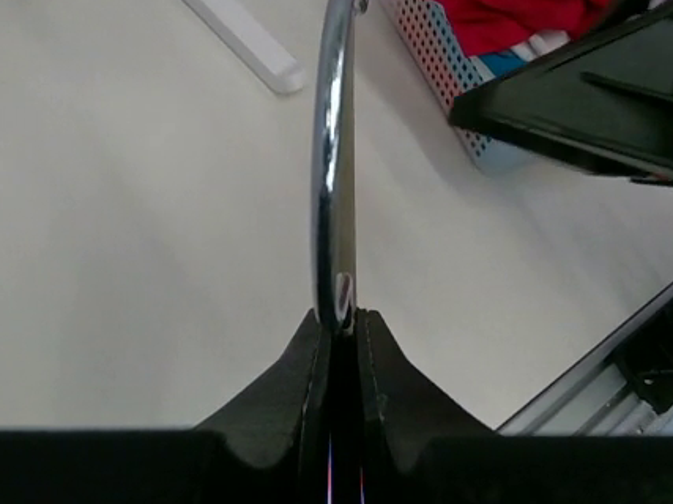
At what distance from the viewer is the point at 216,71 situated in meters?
0.543

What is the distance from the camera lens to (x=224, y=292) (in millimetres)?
458

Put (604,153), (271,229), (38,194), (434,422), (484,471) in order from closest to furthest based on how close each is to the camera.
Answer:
(484,471) < (434,422) < (604,153) < (38,194) < (271,229)

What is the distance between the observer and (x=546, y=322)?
554 millimetres

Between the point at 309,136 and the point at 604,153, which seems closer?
the point at 604,153

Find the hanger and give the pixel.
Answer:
[331, 125]

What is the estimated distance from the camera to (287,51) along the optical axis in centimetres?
55.5

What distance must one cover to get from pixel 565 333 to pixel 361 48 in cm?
34.4

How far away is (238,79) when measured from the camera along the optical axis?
54.9cm

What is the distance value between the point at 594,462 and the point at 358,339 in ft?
0.275

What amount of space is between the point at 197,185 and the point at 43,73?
0.488ft

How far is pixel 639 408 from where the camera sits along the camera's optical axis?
54.6 centimetres

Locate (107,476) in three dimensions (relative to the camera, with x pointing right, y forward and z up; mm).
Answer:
(-12, 33, -12)

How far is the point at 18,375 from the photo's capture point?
386 millimetres

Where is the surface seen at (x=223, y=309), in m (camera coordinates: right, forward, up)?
(-0.082, 0.452, -0.042)

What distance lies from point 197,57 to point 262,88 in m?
0.062

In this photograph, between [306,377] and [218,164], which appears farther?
[218,164]

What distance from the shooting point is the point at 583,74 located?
217 mm
